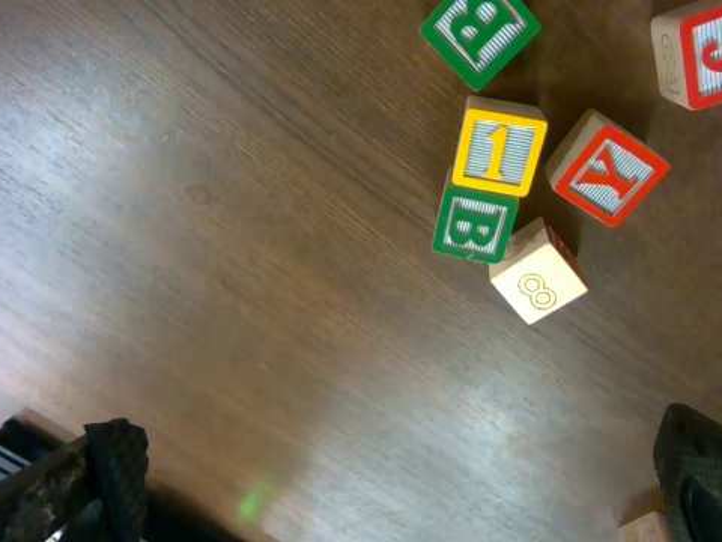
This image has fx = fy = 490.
Input: On a centred gripper, which side is a bumper pad against the green cube at (477, 213) least needed, right or left? Answer in JSON.
Output: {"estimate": "left"}
Input: Pulling the green cube at (477, 213) to centre it in the picture: is the leading edge its left or right side? Answer in JSON.
Output: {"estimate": "left"}
